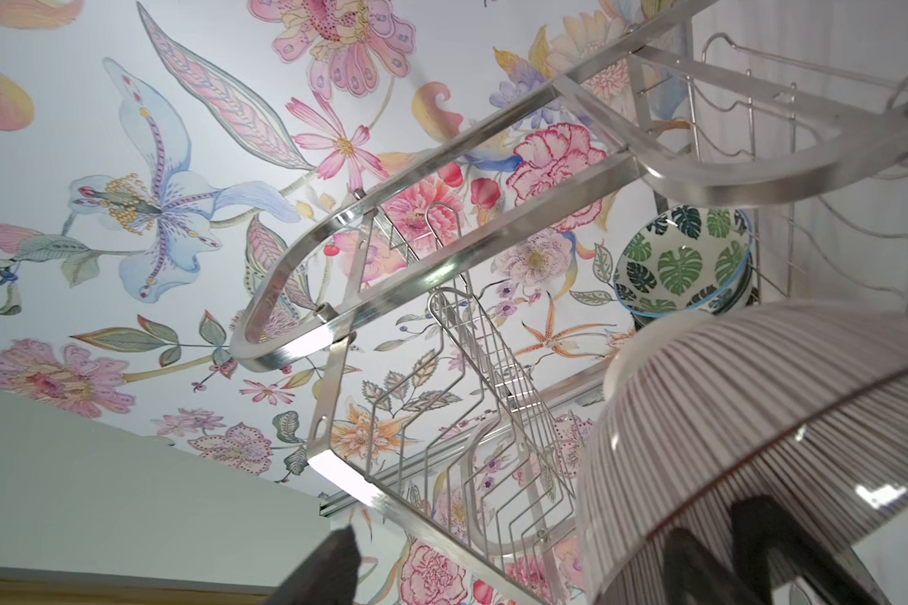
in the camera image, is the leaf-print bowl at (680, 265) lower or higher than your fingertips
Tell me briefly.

In the camera image, the leaf-print bowl at (680, 265) appears higher than the fingertips.

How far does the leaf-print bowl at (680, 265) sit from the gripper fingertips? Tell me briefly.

roughly 375 mm

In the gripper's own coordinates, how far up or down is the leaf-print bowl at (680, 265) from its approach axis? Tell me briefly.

You'd move 46 mm down.

